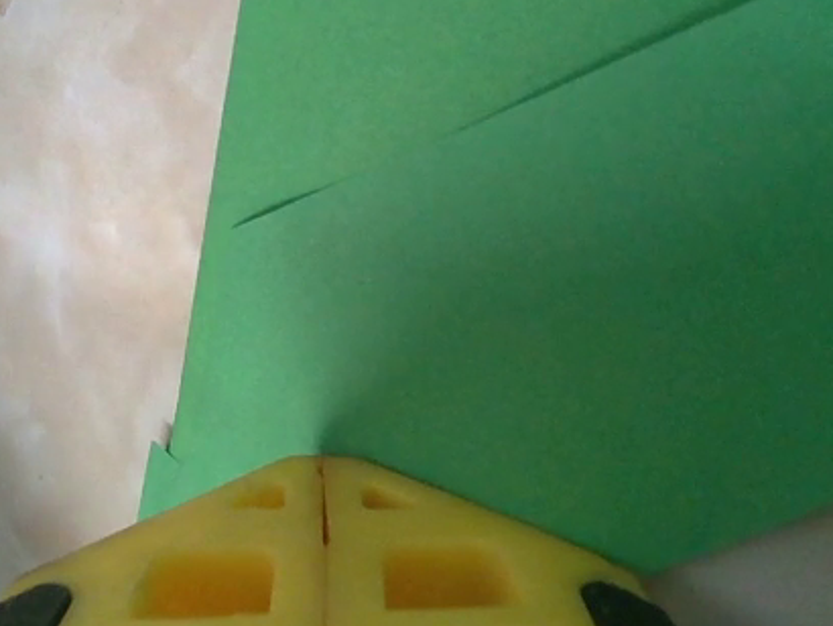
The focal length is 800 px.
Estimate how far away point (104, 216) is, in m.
0.12
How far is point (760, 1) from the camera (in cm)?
5.4
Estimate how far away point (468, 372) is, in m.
0.08
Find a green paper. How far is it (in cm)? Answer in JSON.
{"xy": [651, 311], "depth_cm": 6.4}
